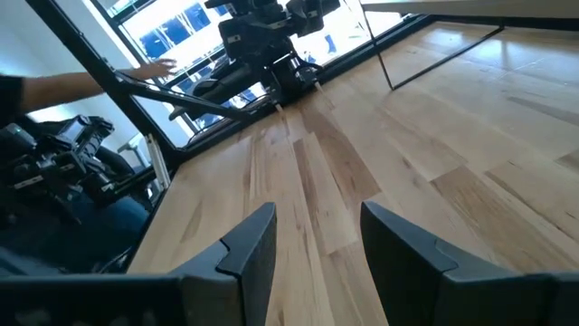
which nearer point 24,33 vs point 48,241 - Point 48,241.
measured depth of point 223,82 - 1077 millimeters.
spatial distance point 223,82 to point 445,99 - 848 millimeters.
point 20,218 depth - 651 millimeters.
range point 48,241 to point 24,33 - 1727 millimeters.
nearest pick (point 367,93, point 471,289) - Point 471,289.
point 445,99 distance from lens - 407 millimeters.
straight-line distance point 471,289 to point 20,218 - 891 millimeters.
